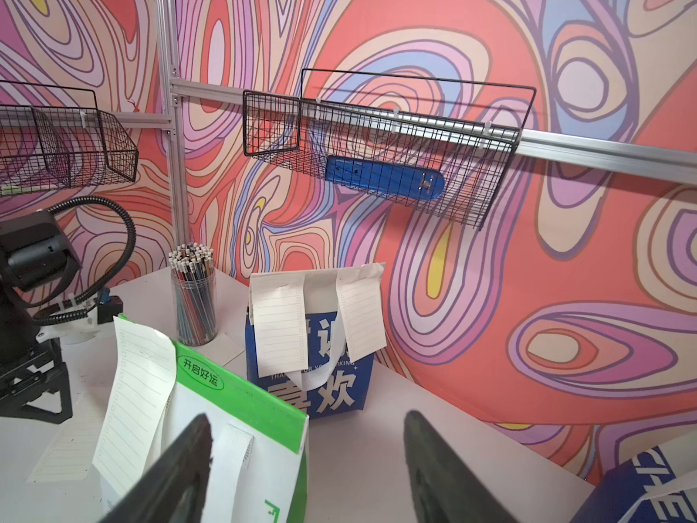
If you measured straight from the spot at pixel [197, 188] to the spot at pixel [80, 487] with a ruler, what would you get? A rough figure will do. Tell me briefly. Just about 668 mm.
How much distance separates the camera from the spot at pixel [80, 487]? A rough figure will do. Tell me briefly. The camera is 339 mm from the spot at pixel [80, 487].
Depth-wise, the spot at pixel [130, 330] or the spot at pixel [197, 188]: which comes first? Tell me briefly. Closer: the spot at pixel [130, 330]
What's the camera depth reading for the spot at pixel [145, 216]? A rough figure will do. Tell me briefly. Looks like 762 mm.
